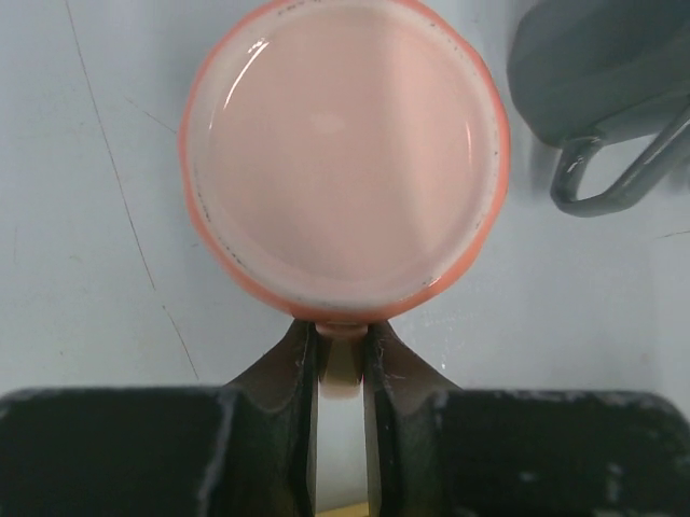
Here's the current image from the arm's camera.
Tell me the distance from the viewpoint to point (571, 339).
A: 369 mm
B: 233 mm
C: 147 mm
B
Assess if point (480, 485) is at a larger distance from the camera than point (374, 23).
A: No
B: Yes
A
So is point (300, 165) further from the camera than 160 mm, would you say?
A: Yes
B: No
B
